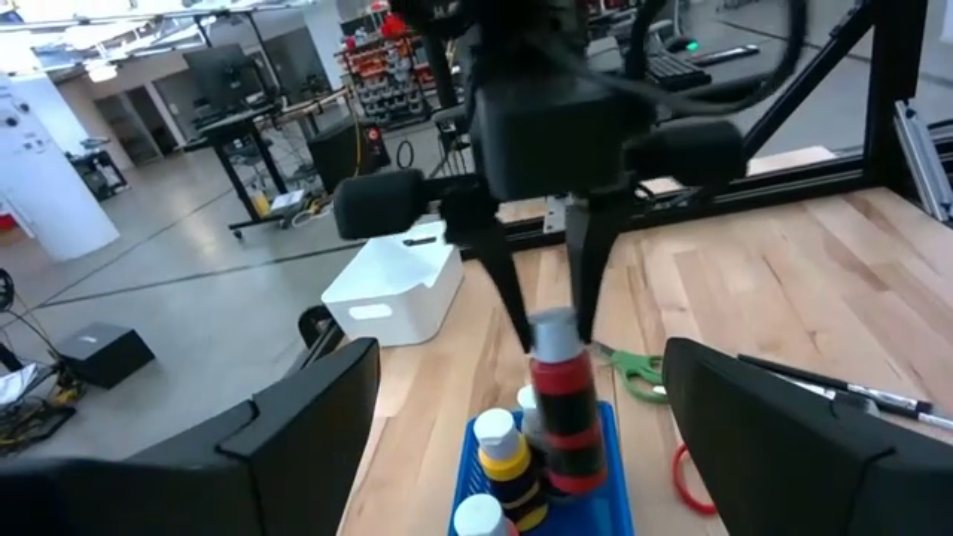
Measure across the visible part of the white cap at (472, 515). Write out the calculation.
Real size ≈ 2.6 cm
Endpoints: (454, 515), (502, 515)
Apparent size = 502 - 454 = 48 px
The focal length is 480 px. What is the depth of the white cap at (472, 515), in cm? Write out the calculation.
Depth = focal length · real size / apparent size = 480 · 2.6 / 48 = 26.0 cm
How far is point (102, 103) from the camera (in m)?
5.37
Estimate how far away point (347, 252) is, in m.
3.50
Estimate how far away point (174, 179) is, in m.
6.03
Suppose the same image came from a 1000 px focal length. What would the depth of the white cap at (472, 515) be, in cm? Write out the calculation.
Depth = focal length · real size / apparent size = 1000 · 2.6 / 48 = 54.2 cm
